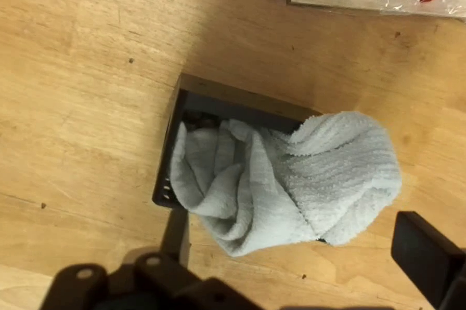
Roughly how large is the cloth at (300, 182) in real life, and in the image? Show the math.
Physical size ≈ 14.2 cm
Endpoints: (173, 191), (401, 175)
Apparent size = sqrt((401 - 173)^2 + (191 - 175)^2) = 229 px
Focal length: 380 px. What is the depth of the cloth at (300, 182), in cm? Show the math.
Depth = focal length * physical size / apparent size = 380 * 14.2 / 229 = 23.6 cm
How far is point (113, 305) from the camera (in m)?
0.109
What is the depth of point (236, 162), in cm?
26.5
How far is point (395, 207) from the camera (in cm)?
42.0
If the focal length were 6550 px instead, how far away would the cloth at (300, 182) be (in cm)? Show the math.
Depth = focal length * physical size / apparent size = 6550 * 14.2 / 229 = 406.2 cm
